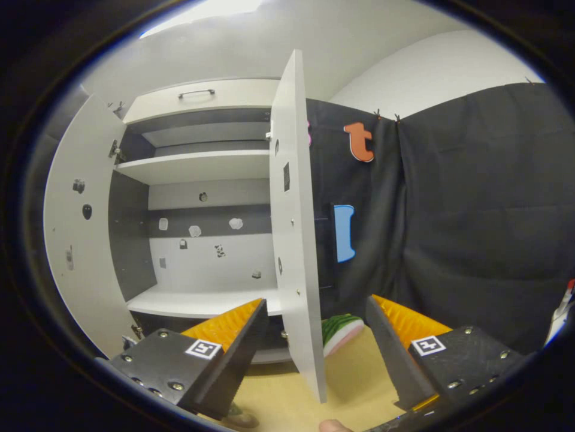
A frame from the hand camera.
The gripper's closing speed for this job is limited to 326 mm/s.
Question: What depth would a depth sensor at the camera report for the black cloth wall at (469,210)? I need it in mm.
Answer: 541mm

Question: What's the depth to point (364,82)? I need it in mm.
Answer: 1324mm

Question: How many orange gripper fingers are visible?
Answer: Two orange gripper fingers are visible.

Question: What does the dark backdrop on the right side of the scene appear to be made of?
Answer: Black fabric

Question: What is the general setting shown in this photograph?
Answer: The photograph shows an indoor space containing an open white cabinet beside a dark curtain.

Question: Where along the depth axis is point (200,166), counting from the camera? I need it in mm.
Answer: 494mm

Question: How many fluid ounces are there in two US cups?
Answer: There are 16 US fluid ounces in two US cups.

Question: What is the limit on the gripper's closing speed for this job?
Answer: The gripper's closing speed is limited to 326 mm/s.

